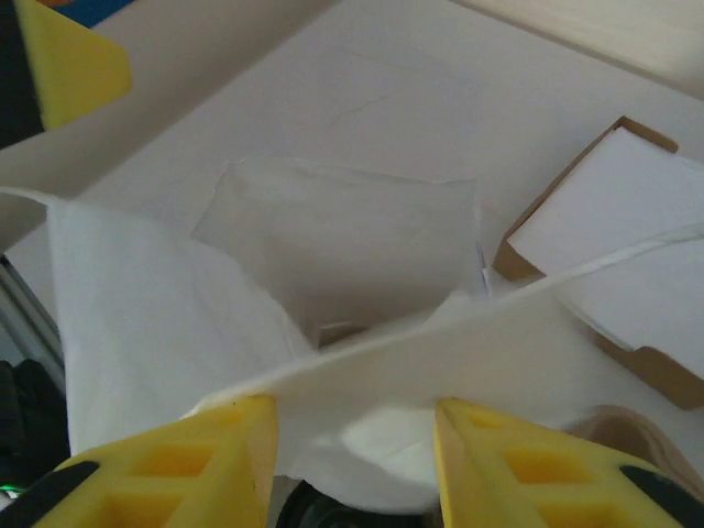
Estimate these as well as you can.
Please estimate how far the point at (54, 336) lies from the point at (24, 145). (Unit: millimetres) 243mm
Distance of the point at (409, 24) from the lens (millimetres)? 646mm
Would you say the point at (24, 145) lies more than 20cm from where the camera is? yes
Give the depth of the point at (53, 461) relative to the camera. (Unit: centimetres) 36.9cm
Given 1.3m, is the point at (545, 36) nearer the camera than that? yes
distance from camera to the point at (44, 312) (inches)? 18.9in
